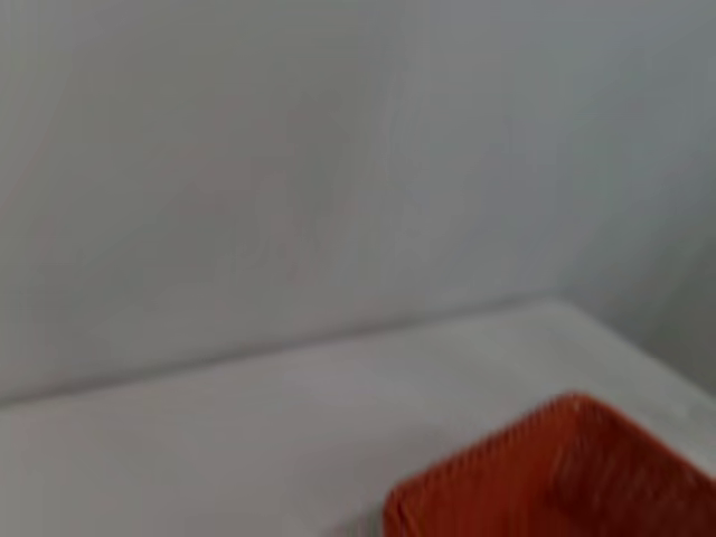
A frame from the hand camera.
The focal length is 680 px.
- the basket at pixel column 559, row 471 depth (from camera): 57 cm.
